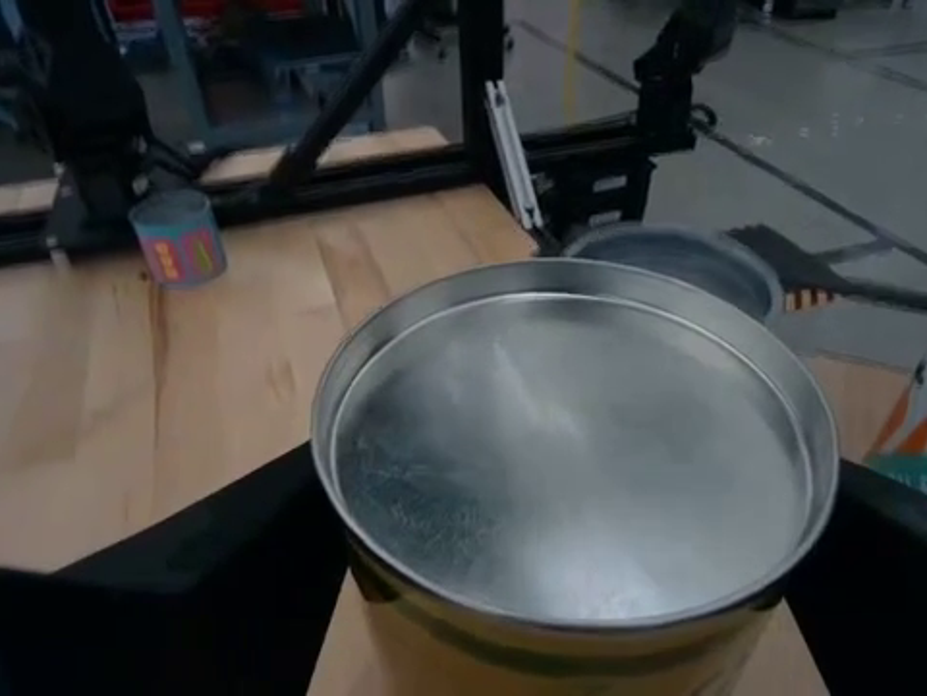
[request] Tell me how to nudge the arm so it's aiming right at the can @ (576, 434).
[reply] 0.0 inches to the right and 0.4 inches up
